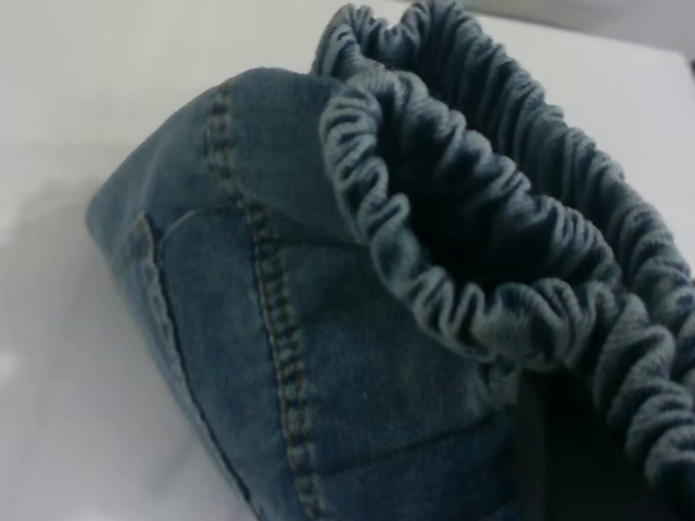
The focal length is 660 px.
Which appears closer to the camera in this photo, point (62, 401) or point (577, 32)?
point (62, 401)

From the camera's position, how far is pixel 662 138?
2.415ft

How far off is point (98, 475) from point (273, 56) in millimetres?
284

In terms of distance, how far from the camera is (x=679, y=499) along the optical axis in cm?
10.0

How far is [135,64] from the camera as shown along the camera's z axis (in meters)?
0.392

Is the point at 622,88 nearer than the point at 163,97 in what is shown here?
No

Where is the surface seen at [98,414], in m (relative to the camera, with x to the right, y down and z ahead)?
(-0.129, 0.073, 0.337)

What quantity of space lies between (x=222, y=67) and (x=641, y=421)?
375 millimetres

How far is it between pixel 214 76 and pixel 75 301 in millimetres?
169

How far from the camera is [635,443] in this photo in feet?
0.366

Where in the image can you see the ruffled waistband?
(433, 293)

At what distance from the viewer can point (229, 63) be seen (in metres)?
0.431

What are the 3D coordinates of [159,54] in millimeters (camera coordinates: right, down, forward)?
(-117, -128, 402)

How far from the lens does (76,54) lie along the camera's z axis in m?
0.372

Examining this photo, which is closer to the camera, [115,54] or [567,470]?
[567,470]

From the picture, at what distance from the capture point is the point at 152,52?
400 mm

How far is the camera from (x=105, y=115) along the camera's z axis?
0.374 metres

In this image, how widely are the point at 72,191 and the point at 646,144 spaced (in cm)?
58.9
